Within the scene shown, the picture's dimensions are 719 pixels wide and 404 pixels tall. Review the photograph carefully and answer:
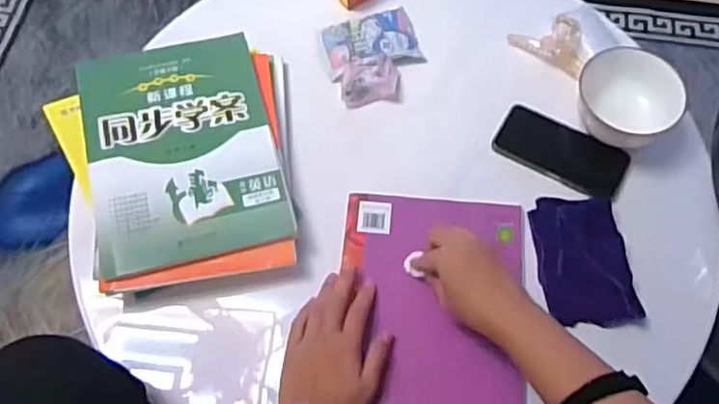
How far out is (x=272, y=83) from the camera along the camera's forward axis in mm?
833

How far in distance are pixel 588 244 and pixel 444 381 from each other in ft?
0.754

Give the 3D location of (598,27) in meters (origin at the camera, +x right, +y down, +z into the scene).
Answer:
(0.337, -0.245, 0.876)

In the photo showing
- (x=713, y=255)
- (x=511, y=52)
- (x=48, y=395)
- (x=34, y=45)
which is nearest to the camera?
(x=48, y=395)

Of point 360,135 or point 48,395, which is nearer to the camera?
point 48,395

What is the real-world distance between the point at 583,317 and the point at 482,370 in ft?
0.435

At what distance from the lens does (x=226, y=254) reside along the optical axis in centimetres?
69.8

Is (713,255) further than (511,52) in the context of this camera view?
No

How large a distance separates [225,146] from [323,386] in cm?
31.1

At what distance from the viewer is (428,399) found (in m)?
0.653

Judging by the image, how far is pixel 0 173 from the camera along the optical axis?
1.249 m

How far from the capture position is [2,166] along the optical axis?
1.256 metres

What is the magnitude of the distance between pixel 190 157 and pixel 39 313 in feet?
1.835

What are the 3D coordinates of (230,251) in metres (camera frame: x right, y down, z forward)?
(-0.141, 0.055, 0.698)

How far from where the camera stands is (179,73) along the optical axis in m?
0.802

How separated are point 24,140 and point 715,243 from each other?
1.240 meters

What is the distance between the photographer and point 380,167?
0.806 m

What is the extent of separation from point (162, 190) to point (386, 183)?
0.874 feet

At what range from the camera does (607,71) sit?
2.601 feet

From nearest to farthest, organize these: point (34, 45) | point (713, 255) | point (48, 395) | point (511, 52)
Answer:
1. point (48, 395)
2. point (713, 255)
3. point (511, 52)
4. point (34, 45)

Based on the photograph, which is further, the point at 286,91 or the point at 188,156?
the point at 286,91

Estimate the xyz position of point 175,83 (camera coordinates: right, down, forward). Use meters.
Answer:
(-0.225, -0.145, 0.794)

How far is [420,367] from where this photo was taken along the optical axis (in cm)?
66.3
